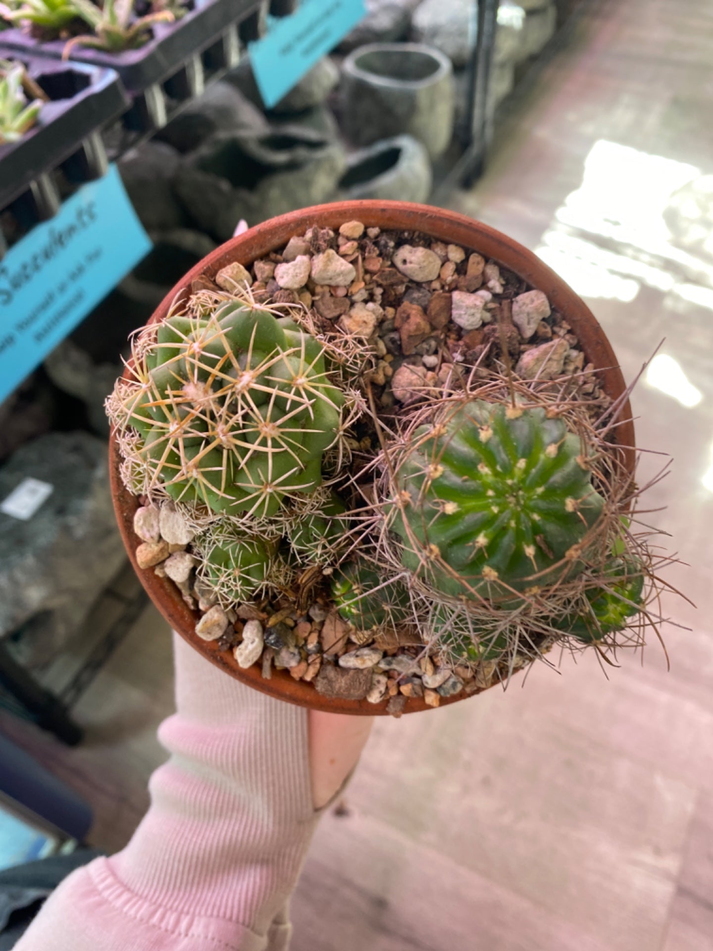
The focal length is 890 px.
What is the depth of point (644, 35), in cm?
123.5
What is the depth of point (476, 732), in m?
0.758
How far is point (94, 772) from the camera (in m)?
0.760
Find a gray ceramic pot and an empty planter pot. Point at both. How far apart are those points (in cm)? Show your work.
Gray ceramic pot: at (257, 177), depth ≈ 88.9 cm
Empty planter pot: at (398, 94), depth ≈ 91.7 cm
Difference across the image ≈ 17.2 cm
Depth difference = 91.7 - 88.9 = 2.8 cm
Total distance = √(difference across the image² + depth difference²) = √(17.2² + 2.8²) = 17.4 cm
